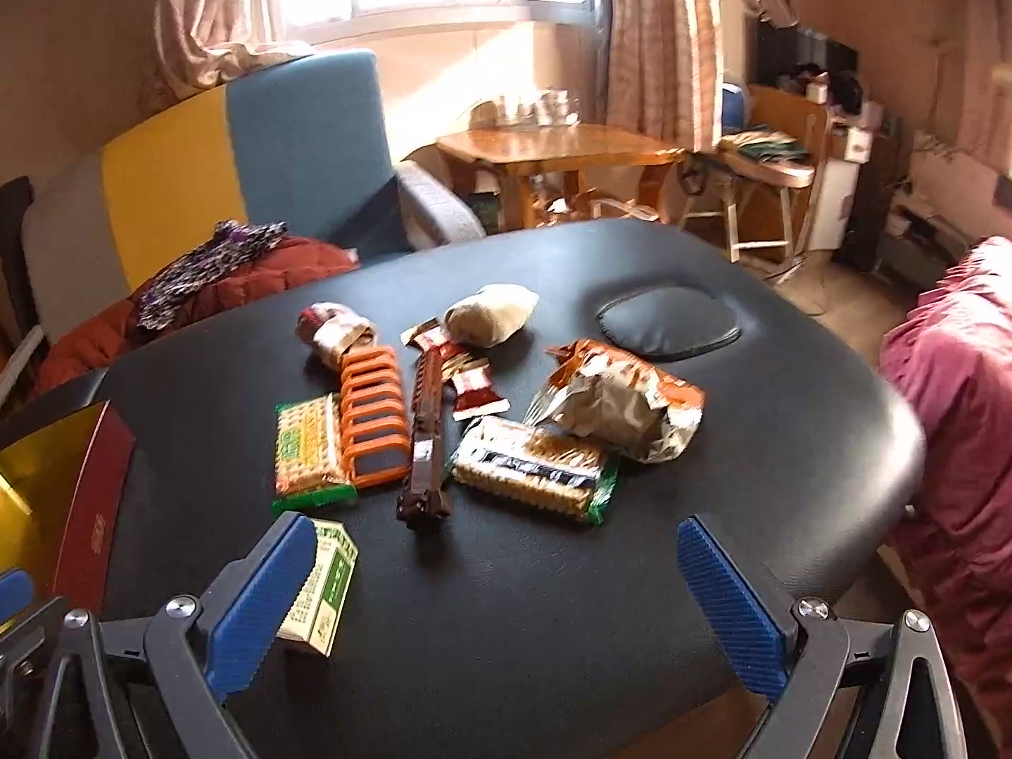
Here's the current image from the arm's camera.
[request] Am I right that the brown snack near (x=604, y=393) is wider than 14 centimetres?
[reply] no
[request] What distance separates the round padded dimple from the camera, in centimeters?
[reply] 40.6
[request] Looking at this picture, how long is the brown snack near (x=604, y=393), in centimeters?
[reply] 11.0
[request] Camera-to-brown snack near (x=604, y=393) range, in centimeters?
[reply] 26.3
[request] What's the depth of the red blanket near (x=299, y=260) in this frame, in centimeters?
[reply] 66.7
